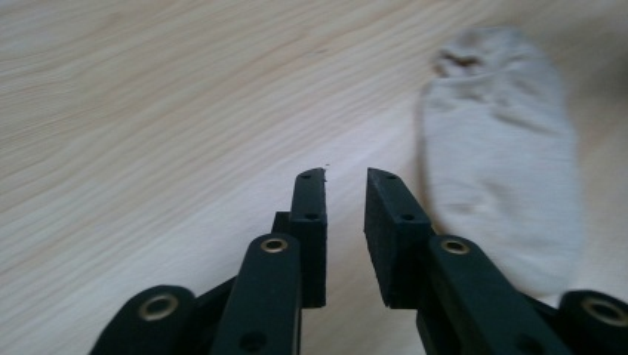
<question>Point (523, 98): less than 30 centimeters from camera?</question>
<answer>yep</answer>
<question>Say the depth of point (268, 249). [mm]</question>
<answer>Its depth is about 71 millimeters.</answer>
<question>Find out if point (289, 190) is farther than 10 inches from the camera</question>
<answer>nope</answer>
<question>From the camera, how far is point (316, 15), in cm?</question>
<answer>Estimated at 23.3 centimeters.</answer>
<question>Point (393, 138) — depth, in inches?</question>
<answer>Roughly 7.0 inches from the viewpoint.</answer>
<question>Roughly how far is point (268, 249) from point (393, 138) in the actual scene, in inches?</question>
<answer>They're about 4.9 inches apart.</answer>
